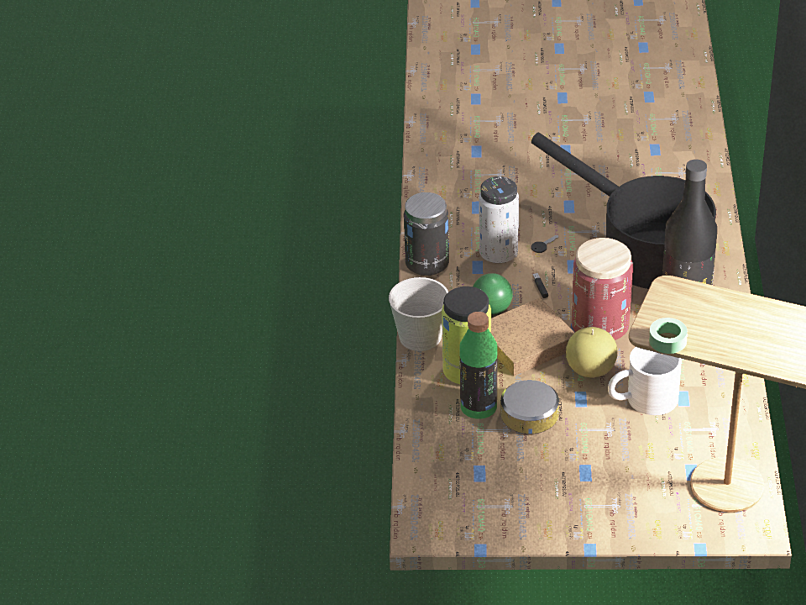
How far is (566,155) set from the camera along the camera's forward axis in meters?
3.38

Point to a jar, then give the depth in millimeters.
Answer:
[499,219], 3289 millimeters

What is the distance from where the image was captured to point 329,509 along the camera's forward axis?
4112 millimetres

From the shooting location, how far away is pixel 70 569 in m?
4.02

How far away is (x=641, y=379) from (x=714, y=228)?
250 millimetres

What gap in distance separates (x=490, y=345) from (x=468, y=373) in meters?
0.06

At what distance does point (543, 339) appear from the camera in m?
3.18

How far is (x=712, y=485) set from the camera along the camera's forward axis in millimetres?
2972

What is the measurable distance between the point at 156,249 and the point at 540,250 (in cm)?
155.1

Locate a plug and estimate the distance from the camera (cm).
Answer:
[541,286], 329.7 cm

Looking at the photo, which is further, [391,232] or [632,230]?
[391,232]

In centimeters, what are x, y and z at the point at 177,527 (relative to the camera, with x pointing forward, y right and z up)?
(408.9, -43.5, -43.4)

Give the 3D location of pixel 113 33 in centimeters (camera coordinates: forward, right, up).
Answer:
(536.3, -73.3, 68.2)

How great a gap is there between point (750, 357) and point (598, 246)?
0.47m

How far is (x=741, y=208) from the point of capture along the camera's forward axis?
4767 millimetres

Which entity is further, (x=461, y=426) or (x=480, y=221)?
(x=480, y=221)

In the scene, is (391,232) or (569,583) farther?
(391,232)

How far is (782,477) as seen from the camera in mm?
4142

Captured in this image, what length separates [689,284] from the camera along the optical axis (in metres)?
2.86
